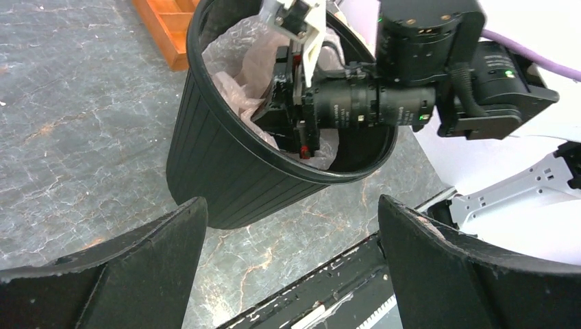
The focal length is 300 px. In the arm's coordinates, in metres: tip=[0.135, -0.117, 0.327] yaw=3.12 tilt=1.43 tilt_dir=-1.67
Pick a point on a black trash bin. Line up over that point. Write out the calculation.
Black trash bin: pixel (227, 168)
Spot straight below the gripper: (173, 286)
Gap right in the image ≈ -0.002 m
Gap up in the image ≈ 0.080 m
Image right, in the arm's axes = (cos(yaw), sin(yaw)) = (cos(3.12), sin(3.12)) = (-1.000, 0.022)
Image up, in the arm's axes = (-sin(yaw), cos(yaw)) = (-0.022, -1.000)
Move = gap right × image right + gap up × image up = -0.002 × (-1.000, 0.022) + 0.080 × (-0.022, -1.000) = (0.000, -0.080) m
New position = tip + move = (0.135, -0.117) + (0.000, -0.080) = (0.135, -0.197) m
Length of the move = √(0.000² + (-0.080)²) = 0.080 m
Already lined up (within 0.02 m)? 0.080 ≥ 0.02, so no
